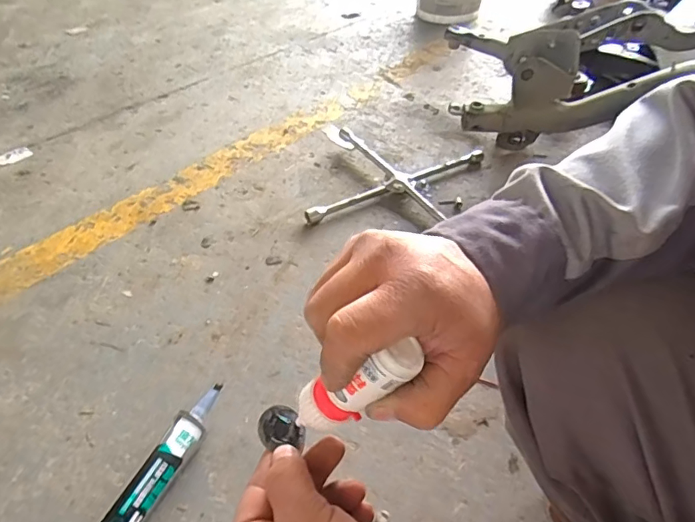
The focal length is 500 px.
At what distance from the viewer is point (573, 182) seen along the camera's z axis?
28.8cm

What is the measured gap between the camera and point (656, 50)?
1.21 meters

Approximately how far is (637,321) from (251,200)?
832 millimetres

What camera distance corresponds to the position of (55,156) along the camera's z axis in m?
1.16

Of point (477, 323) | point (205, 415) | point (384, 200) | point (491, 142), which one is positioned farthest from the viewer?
point (491, 142)

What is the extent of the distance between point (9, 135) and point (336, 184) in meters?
0.88

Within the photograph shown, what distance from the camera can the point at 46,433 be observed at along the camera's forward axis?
666 mm

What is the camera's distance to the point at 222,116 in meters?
1.29

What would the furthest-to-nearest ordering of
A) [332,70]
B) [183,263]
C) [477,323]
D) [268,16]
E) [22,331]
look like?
[268,16], [332,70], [183,263], [22,331], [477,323]

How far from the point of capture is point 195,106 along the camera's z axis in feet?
4.37

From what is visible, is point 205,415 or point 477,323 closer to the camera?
point 477,323

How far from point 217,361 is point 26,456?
28.2cm

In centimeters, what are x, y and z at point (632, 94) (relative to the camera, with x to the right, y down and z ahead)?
(54.4, -31.8, 100.3)

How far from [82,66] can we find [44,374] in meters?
1.15

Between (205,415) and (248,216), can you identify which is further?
(248,216)

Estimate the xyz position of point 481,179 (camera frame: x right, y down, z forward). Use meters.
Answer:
(0.287, -0.175, 1.101)

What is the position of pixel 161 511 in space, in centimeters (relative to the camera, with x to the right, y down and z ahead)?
(-23.2, 31.2, 60.3)

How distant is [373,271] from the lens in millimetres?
240

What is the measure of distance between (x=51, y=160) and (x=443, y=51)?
113.6 cm

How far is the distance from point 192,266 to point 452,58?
1.03 metres

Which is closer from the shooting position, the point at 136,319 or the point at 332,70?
the point at 136,319

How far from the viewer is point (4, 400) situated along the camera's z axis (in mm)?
698

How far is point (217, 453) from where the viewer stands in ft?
2.15
